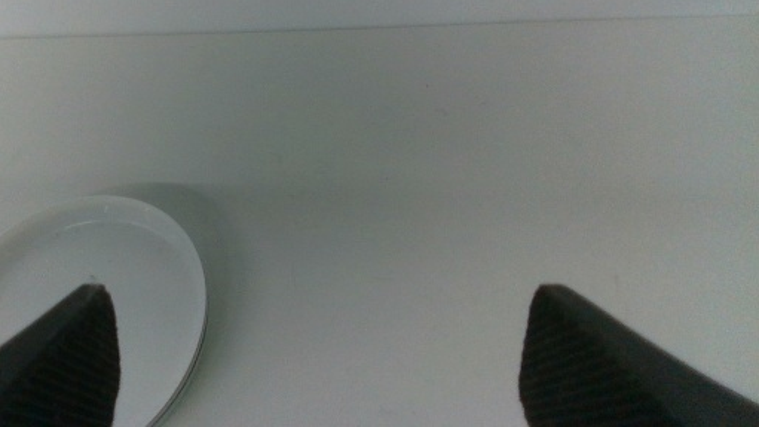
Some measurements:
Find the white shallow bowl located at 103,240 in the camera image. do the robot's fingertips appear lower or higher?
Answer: Lower.
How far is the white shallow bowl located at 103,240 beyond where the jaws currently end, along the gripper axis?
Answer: 34.8 cm.
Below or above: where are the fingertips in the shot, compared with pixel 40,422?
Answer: Above.
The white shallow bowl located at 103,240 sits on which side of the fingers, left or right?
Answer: Left.
